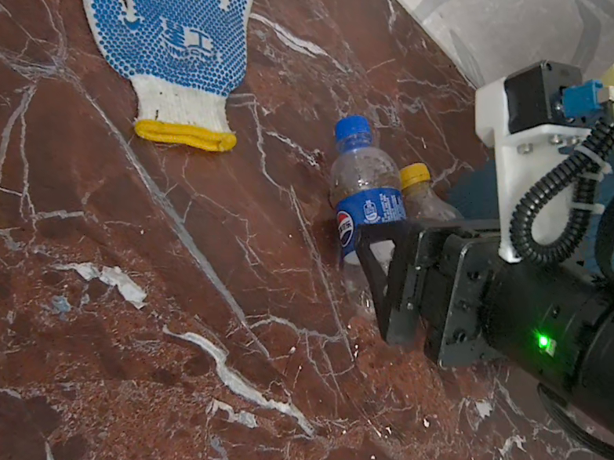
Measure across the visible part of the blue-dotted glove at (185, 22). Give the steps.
Actual size ≈ 12.5 cm
Edges: (86, 11), (245, 30)
Size in pixels = √((245 − 86)² + (30 − 11)²) = 160 px
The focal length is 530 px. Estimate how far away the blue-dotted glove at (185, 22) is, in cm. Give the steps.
Distance from the camera = focal length × actual size ÷ size in pixels = 530 × 12.5 ÷ 160 = 41.4 cm
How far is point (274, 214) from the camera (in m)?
0.419
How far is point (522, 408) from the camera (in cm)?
52.0
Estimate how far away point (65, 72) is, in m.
0.355
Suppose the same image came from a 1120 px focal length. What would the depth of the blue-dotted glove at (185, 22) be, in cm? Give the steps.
Distance from the camera = focal length × actual size ÷ size in pixels = 1120 × 12.5 ÷ 160 = 87.5 cm
